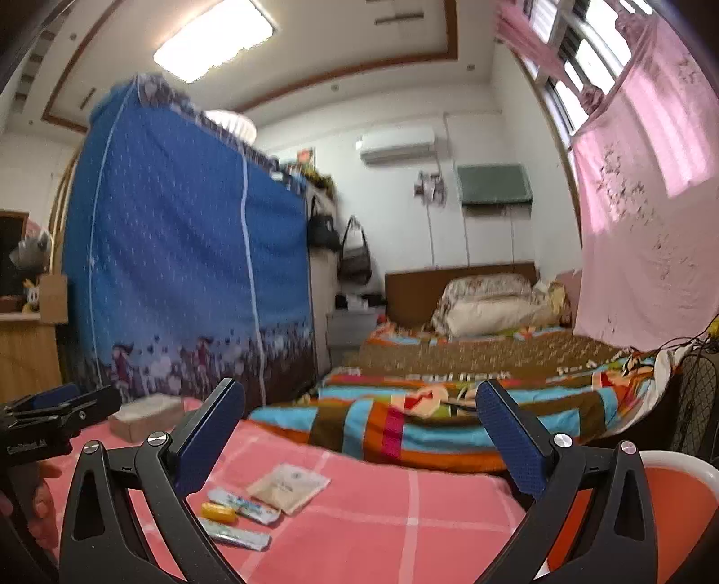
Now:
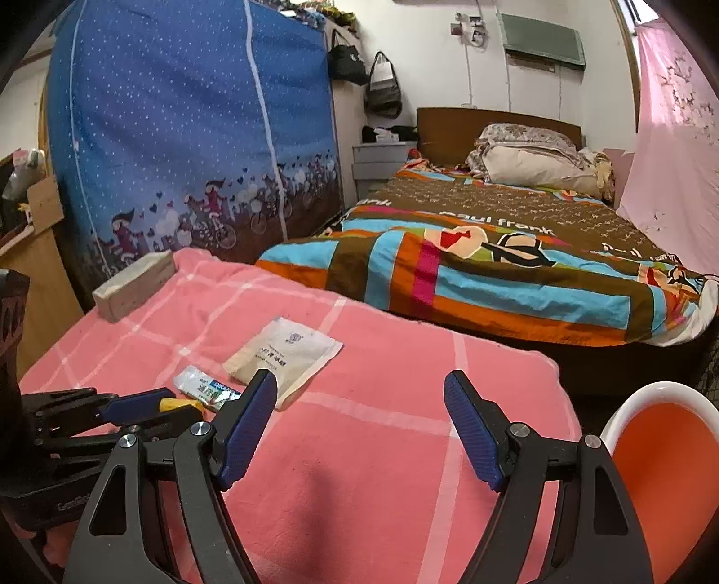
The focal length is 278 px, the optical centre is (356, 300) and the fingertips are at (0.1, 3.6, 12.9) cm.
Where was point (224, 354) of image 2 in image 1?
[244, 482]
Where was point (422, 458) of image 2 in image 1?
[391, 538]
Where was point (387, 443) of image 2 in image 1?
[366, 531]
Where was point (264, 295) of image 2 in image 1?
[270, 447]
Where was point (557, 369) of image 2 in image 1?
[501, 482]
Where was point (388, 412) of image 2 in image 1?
[366, 514]
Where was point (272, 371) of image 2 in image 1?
[283, 494]
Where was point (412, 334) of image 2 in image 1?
[379, 474]
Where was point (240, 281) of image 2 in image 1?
[245, 435]
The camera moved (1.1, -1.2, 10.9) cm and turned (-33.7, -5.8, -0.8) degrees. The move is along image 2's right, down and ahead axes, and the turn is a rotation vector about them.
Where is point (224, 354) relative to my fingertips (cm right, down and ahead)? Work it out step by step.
In image 1: (244, 482)
Lens distortion: too large to triangulate
Depth by eye ≈ 19.6 cm
Right of the camera ≈ -10.3 cm
Down from the camera ≈ 4.2 cm
From the fingertips = (right, down, depth) - fingertips = (-10.3, 4.2, 19.6) - (0.1, 3.6, 12.9) = (-10.4, 0.6, 6.7) cm
Would closing now pinch that exact spot? no
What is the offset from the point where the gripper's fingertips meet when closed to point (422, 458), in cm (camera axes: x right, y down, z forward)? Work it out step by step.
In image 1: (391, 538)
Lens distortion: too large to triangulate
Depth by eye ≈ 12.5 cm
Right of the camera ≈ 3.5 cm
Down from the camera ≈ 8.3 cm
From the fingertips = (right, down, depth) - fingertips = (3.5, 8.3, 12.5) - (0.1, 3.6, 12.9) = (3.4, 4.7, -0.4) cm
Would closing now pinch that exact spot? no
